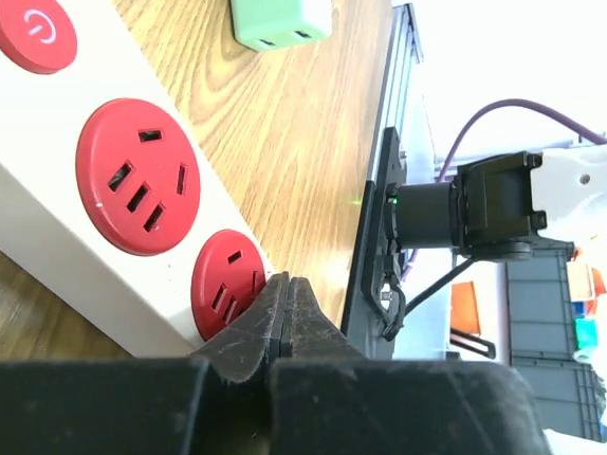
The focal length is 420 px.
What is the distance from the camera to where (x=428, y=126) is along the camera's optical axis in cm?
71.1

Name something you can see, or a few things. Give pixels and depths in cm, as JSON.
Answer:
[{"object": "socket", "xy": [42, 269], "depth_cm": 9.4}, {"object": "red button", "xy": [7, 48], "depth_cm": 6.9}, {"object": "white power symbol", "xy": [34, 23], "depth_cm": 7.3}]

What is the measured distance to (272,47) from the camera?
0.196 metres

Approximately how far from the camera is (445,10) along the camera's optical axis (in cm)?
54.4

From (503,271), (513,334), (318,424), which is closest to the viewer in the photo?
(318,424)

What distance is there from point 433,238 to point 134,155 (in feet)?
1.056

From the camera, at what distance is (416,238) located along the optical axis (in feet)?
1.248

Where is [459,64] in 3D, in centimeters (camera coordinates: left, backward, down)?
(-23.0, -61.0, -24.0)

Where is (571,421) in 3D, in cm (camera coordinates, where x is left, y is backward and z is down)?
(-120.9, -182.2, 87.5)

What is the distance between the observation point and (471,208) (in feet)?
1.120

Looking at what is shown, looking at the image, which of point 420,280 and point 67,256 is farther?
point 420,280

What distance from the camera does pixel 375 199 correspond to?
38.1 centimetres

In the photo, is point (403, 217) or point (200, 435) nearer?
point (200, 435)

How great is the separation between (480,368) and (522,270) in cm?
254.6

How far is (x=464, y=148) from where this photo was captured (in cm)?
74.8

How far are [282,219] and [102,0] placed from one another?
0.144m

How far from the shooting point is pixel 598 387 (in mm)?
1855

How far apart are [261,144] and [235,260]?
94mm
